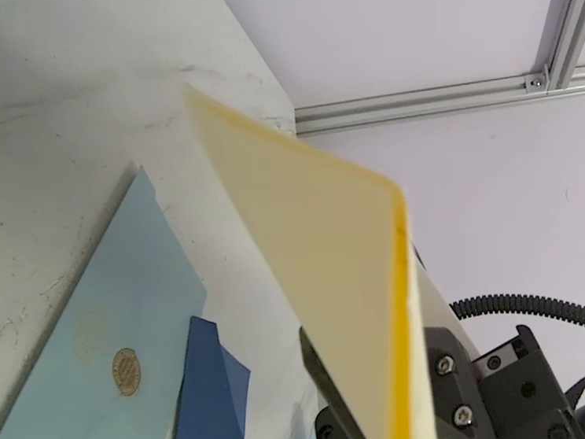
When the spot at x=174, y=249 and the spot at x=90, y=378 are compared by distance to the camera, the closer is the spot at x=90, y=378.
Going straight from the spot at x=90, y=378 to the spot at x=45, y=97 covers 136 mm.
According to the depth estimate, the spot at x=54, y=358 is 287 mm from the camera.
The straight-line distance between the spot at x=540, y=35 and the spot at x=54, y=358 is 641 mm.
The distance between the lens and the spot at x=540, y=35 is 660 mm.
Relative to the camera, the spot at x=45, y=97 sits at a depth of 322 mm.
